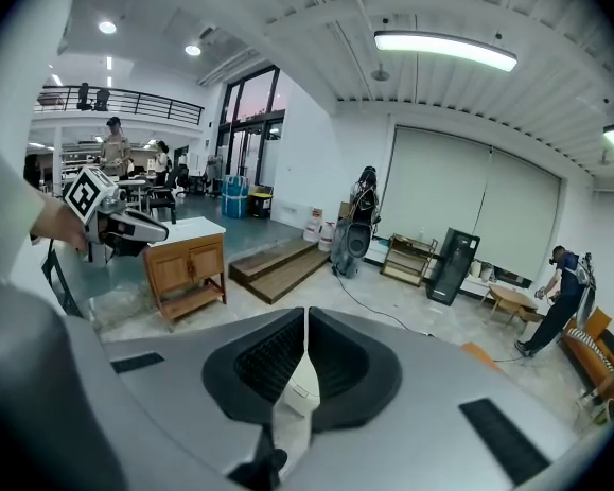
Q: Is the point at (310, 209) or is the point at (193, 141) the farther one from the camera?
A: The point at (193, 141) is further.
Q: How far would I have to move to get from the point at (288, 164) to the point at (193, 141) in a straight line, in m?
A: I'd say 5.67 m.
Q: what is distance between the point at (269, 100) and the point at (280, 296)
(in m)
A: The distance is about 4.87 m.
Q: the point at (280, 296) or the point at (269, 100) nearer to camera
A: That's the point at (280, 296).
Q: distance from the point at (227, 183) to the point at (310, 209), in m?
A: Looks like 1.81 m.
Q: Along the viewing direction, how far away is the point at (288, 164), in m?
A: Roughly 3.25 m.
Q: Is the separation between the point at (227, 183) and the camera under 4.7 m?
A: yes
